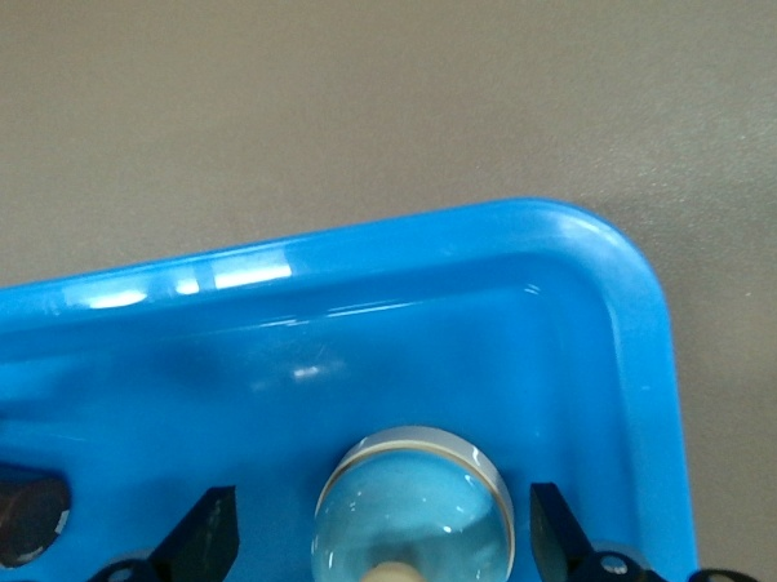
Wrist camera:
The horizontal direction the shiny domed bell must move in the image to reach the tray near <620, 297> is right.
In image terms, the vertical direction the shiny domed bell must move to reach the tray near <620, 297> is up.
